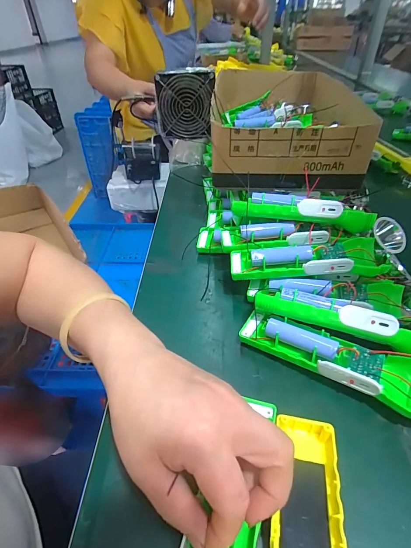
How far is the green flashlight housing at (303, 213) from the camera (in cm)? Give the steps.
Edges: (233, 200), (375, 221)
True size ~ 17.5 cm
Size in pixels = sqrt((375 - 233)**2 + (221 - 200)**2) = 144 px
Focal length ~ 300 px
Distance from the camera = focal length * true size / size in pixels = 300 * 17.5 / 144 = 36.5 cm
